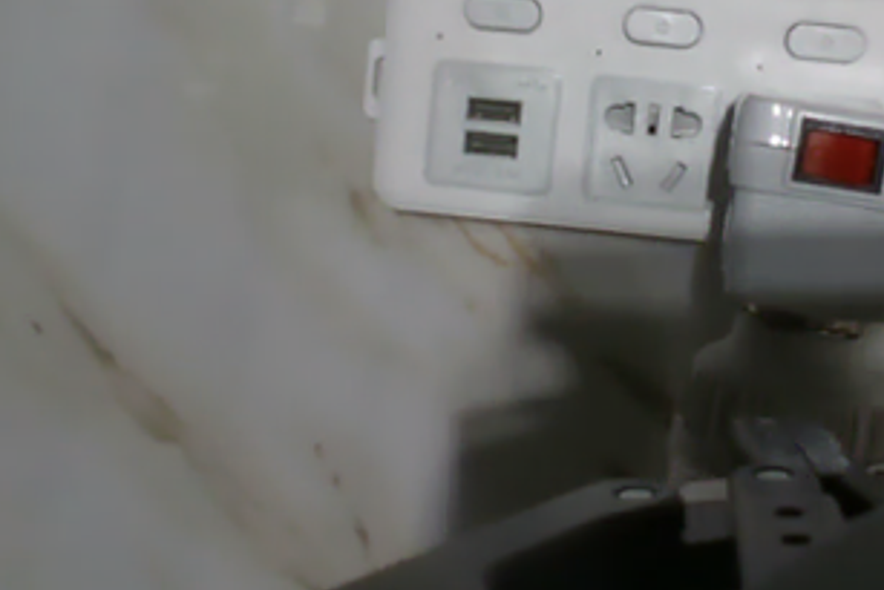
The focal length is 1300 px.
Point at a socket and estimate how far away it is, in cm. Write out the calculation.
Pixel: (652, 116)
Opposite edges: (645, 202), (657, 82)
Apparent size = sqrt((657 - 645)^2 + (202 - 82)^2) = 121 px
Actual size ≈ 3.1 cm
Depth = focal length * actual size / apparent size = 1300 * 3.1 / 121 = 33.3 cm
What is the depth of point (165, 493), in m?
0.38
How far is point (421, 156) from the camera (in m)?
0.34
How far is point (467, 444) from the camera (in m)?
0.37
